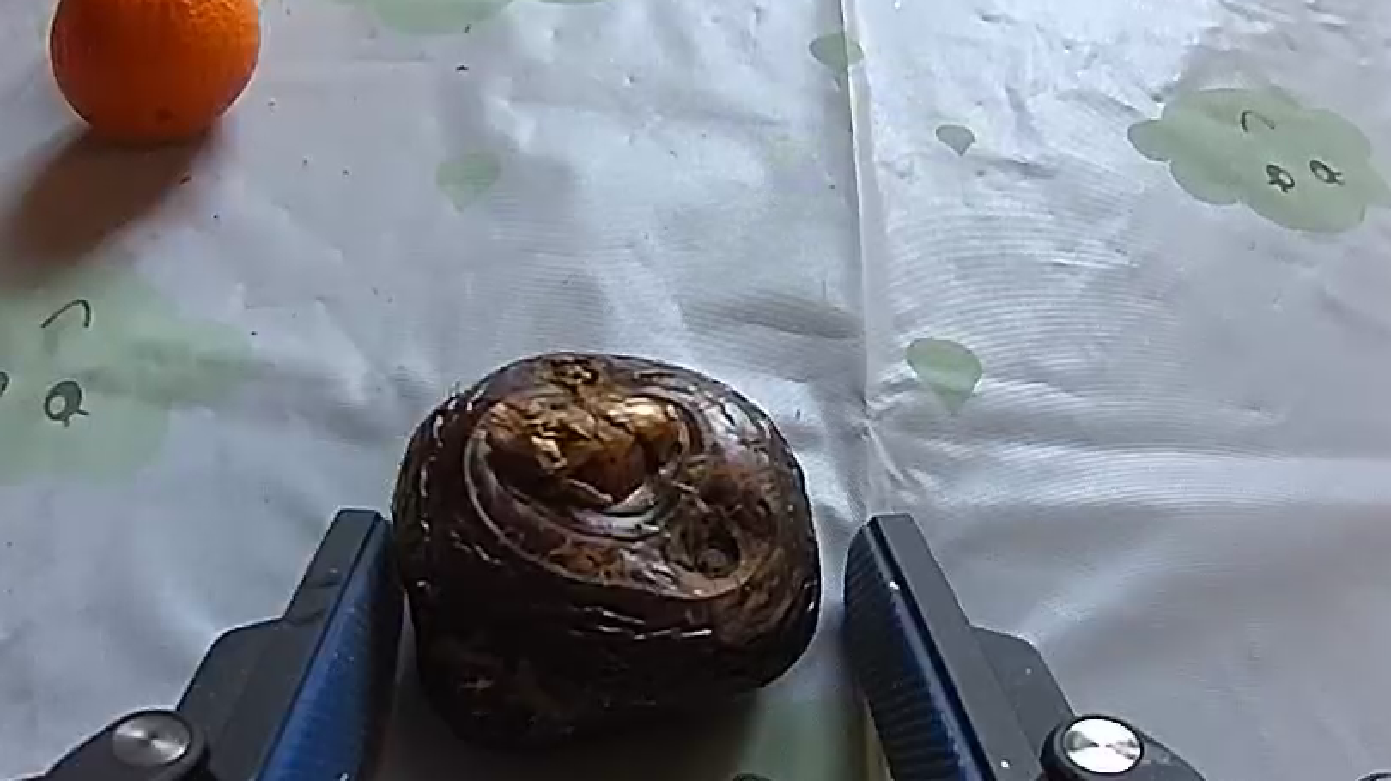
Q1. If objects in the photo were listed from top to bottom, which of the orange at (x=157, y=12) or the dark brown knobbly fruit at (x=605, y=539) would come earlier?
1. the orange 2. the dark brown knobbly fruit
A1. 1

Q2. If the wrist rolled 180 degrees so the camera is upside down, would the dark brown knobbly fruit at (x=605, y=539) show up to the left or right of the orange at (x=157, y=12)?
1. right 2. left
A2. 2

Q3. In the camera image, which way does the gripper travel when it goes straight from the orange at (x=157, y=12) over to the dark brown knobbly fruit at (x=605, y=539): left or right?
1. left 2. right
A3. 2

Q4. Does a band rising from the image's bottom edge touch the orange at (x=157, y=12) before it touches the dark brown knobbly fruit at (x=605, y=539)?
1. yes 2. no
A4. 2

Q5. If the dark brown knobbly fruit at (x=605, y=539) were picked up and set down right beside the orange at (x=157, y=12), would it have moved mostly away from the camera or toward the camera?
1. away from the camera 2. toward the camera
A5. 1

